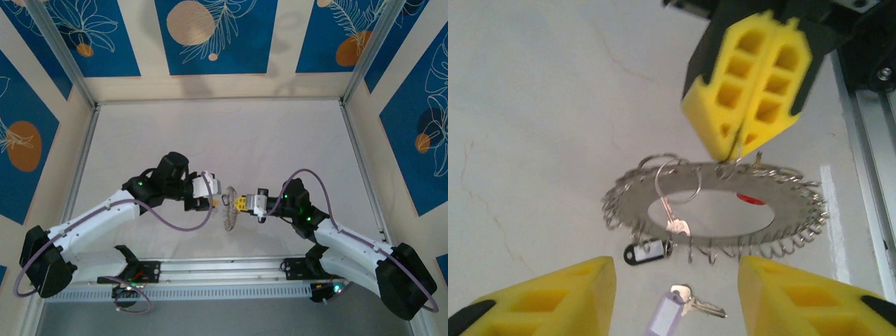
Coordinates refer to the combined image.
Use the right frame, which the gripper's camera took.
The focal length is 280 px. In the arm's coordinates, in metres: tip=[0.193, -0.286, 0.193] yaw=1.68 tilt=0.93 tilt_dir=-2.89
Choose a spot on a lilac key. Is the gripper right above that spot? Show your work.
Lilac key: at (671, 313)
Where the gripper would land: (715, 292)
Error right in the image ≈ -0.040 m
Error up in the image ≈ -0.018 m
Image right, in the arm's axes = (cos(yaw), sin(yaw)) = (cos(1.68), sin(1.68)) = (-0.109, 0.994)
Image up, in the arm's axes = (-sin(yaw), cos(yaw)) = (-0.994, -0.109)
Move = error right × image right + error up × image up = -0.040 × (-0.109, 0.994) + (-0.018) × (-0.994, -0.109) = (0.022, -0.038) m
Target = tip + move = (0.193, -0.286) + (0.022, -0.038) = (0.215, -0.324) m
Length of the move = √(0.022² + (-0.038)²) = 0.044 m
Lined up (within 0.02 m)? 0.044 ≥ 0.02, so no
